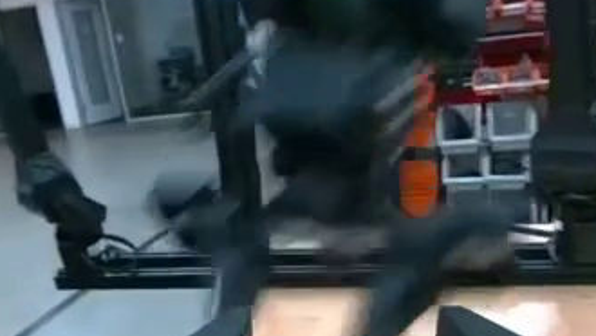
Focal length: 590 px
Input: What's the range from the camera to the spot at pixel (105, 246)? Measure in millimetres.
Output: Approximately 773 millimetres
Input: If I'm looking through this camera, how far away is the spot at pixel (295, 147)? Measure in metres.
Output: Approximately 0.260 metres
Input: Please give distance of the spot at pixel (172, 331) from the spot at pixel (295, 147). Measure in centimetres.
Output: Approximately 226.2 centimetres
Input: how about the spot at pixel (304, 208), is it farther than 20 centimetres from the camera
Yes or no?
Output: Yes
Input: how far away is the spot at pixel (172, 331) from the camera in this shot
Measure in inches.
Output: Approximately 92.6 inches
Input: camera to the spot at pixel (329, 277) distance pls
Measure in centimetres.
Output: Approximately 67.5 centimetres
